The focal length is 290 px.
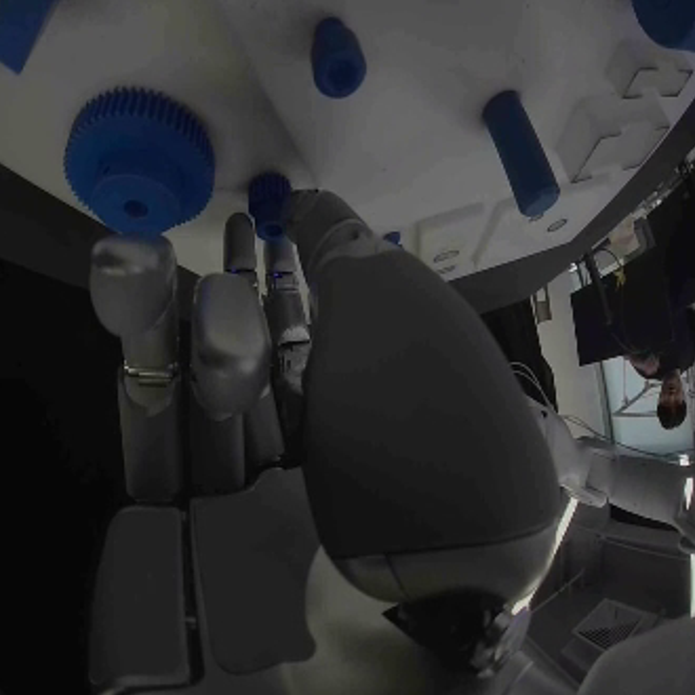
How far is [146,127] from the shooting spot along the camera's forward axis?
0.07 m

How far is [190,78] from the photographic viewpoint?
0.07 metres

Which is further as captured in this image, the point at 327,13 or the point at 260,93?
the point at 260,93

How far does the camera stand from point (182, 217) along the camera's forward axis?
4.26 inches

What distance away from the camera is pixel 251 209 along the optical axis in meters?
0.12

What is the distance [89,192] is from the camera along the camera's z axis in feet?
0.25

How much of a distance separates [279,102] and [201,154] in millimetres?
35

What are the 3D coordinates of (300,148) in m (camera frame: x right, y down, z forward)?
(-0.017, -0.059, 0.092)

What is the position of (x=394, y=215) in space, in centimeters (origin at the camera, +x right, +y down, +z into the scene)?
(3.3, -7.0, 17.9)

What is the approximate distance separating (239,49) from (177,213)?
5.7 centimetres

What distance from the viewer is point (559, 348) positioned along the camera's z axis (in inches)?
106.80

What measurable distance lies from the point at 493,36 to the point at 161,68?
10.7 cm

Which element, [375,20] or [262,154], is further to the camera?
[262,154]

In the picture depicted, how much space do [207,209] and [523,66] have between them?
6.04 inches

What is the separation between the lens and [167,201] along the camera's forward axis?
0.286 feet

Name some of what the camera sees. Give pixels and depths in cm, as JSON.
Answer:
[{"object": "blue gear", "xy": [142, 156], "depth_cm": 7.1}]

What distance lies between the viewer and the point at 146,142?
6.9 cm

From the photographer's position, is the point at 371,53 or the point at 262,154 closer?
the point at 371,53
